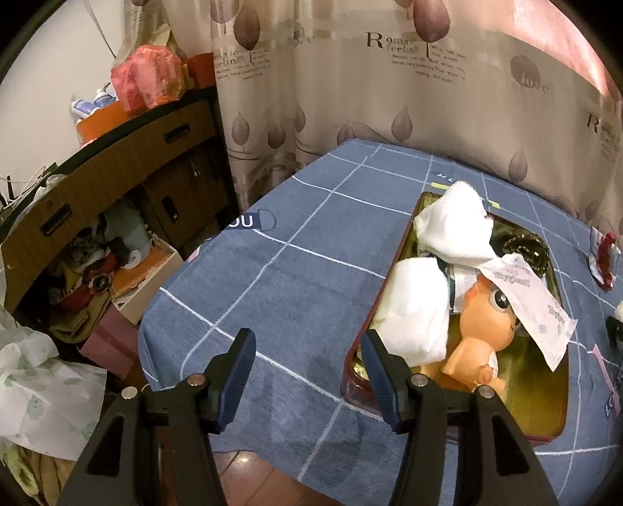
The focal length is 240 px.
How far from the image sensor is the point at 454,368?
0.123 metres

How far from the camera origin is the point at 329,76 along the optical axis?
41.9cm

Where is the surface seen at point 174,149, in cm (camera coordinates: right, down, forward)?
(-38.8, -34.9, 55.7)

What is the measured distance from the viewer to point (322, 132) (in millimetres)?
546

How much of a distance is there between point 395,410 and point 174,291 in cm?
23.9

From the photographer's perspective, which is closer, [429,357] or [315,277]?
[429,357]

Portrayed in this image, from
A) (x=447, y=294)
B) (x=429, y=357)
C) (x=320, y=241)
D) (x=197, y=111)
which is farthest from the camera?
(x=197, y=111)

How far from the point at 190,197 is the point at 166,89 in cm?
37.4

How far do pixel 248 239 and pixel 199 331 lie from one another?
0.125 m

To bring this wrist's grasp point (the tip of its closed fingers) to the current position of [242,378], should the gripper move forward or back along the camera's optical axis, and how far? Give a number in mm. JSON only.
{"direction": "back", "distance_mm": 42}

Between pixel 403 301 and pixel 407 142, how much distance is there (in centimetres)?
47.7

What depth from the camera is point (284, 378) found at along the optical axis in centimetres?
16.4

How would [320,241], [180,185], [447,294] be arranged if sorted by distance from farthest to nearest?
[180,185] → [320,241] → [447,294]

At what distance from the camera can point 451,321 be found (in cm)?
16.0

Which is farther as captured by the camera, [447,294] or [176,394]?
[447,294]

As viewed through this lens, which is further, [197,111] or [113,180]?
[197,111]

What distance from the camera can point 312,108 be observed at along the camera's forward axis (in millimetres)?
488

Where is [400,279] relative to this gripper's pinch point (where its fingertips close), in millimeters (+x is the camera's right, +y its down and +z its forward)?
(67, -27, 33)

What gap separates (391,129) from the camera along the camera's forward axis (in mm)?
469

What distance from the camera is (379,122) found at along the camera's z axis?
0.473m

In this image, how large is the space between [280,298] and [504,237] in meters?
0.234

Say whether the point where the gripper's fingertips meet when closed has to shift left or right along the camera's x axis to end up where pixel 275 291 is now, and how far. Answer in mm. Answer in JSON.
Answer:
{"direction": "left", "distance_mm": 30}

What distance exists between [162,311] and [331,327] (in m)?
0.169

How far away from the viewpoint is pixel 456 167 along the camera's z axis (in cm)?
40.8

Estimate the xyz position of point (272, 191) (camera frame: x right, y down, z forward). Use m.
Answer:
(-0.051, -0.113, 0.335)

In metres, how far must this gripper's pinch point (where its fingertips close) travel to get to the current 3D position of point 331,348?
0.060

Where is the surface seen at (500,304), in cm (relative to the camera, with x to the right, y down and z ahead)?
(12.7, 2.4, 11.8)
